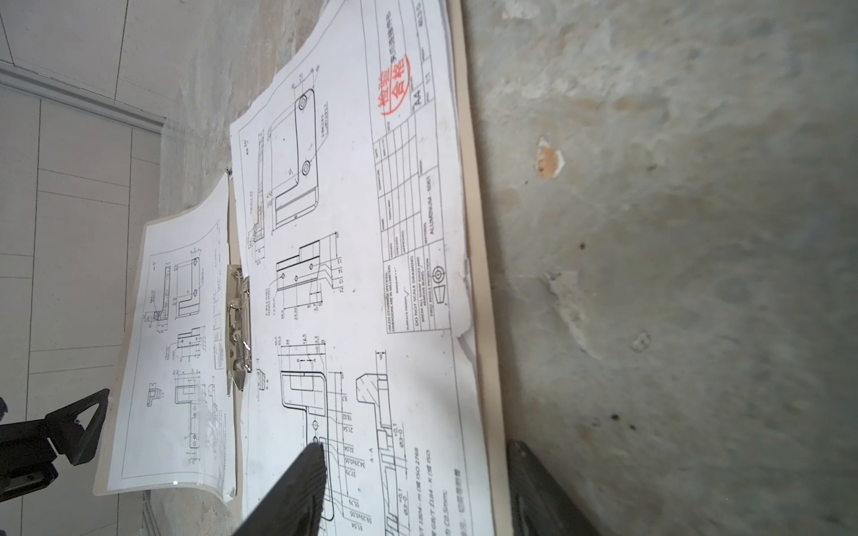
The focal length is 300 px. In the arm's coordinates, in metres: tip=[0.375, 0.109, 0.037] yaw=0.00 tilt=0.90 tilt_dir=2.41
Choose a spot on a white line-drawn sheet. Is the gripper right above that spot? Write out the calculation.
White line-drawn sheet: pixel (174, 438)
Spot straight below the gripper: (455, 435)
Gap right in the image ≈ -0.327 m
Gap up in the image ≈ -0.074 m
Image right, in the arm's axes = (cos(yaw), sin(yaw)) = (cos(0.00), sin(0.00)) = (1.000, 0.000)
Image up, in the arm's axes = (-sin(yaw), cos(yaw)) = (0.000, 1.000)
Move = gap right * image right + gap up * image up = -0.327 * (1.000, 0.000) + (-0.074) * (0.000, 1.000) = (-0.327, -0.074) m
New position = tip + move = (0.375, 0.109) + (-0.327, -0.074) = (0.048, 0.035) m
Length of the move = sqrt((-0.327)^2 + (-0.074)^2) = 0.335 m
Lined up (within 0.02 m)? 0.335 >= 0.02, so no
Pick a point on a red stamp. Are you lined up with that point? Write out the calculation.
Red stamp: pixel (394, 81)
Spot straight below the gripper: (455, 435)
Gap right in the image ≈ -0.029 m
Gap up in the image ≈ 0.143 m
Image right, in the arm's axes = (cos(yaw), sin(yaw)) = (cos(0.00), sin(0.00)) = (1.000, 0.000)
Image up, in the arm's axes = (-sin(yaw), cos(yaw)) = (0.000, 1.000)
Move = gap right * image right + gap up * image up = -0.029 * (1.000, 0.000) + 0.143 * (0.000, 1.000) = (-0.029, 0.143) m
New position = tip + move = (0.375, 0.109) + (-0.029, 0.143) = (0.346, 0.252) m
Length of the move = sqrt((-0.029)^2 + 0.143^2) = 0.146 m
Lined up (within 0.02 m)? 0.146 >= 0.02, so no
